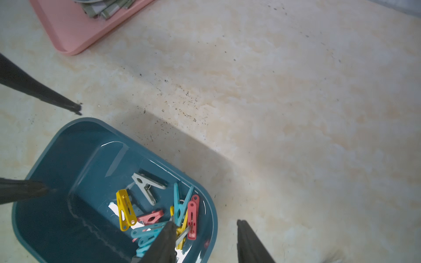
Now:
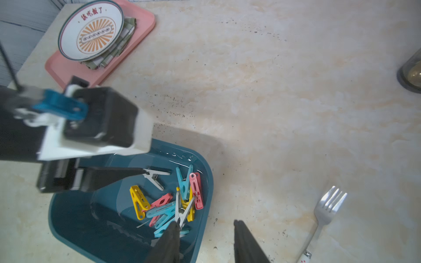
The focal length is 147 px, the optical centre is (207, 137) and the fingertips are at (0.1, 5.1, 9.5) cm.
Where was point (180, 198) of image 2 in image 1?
[173, 222]
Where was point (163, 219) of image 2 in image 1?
[148, 239]
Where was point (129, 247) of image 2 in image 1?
[106, 259]
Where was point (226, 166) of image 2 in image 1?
[230, 197]
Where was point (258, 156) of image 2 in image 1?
[268, 197]
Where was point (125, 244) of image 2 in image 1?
[102, 255]
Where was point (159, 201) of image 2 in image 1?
[148, 218]
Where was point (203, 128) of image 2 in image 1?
[214, 143]
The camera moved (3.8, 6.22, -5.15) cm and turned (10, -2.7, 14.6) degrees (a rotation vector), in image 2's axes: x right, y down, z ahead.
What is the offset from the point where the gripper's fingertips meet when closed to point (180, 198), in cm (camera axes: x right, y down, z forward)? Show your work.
Same point in image 1: (173, 222)
Lens distortion: small
Without the rotation = (173, 222) rotated by (-10, 2.7, -14.6) degrees = (205, 266)
Disparity in y = 266 − 198 = 68 px
Pixels from centre = 266 − 137 = 129 px
Depth = (focal length × move down − pixels from centre × move ahead) / disparity = (147 × 6.22 − 129 × (-5.15)) / 68 = (914.34 − (-664.35)) / 68 = 1578.69 / 68 = 23.2 cm
Right of the camera ≈ -4.2 cm
Down from the camera ≈ 8.8 cm
From the fingertips = (right, down, depth) − fingertips = (-4.2, 8.8, 23.2) − (0.1, 5.1, 9.5) = (-4.3, 3.7, 13.7) cm
Between the fingers? no
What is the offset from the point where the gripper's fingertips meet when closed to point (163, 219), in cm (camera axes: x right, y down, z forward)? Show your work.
Same point in image 1: (148, 239)
Lens distortion: small
Without the rotation = (148, 239) rotated by (-10, 2.7, -14.6) degrees = (182, 294)
Disparity in y = 294 − 219 = 75 px
Pixels from centre = 294 − 137 = 157 px
Depth = (focal length × move down − pixels from centre × move ahead) / disparity = (147 × 6.22 − 157 × (-5.15)) / 75 = (914.34 − (-808.55)) / 75 = 1722.89 / 75 = 23.0 cm
Right of the camera ≈ -6.9 cm
Down from the camera ≈ 11.8 cm
From the fingertips = (right, down, depth) − fingertips = (-6.9, 11.8, 23.0) − (0.1, 5.1, 9.5) = (-7.0, 6.7, 13.5) cm
Between the fingers? no
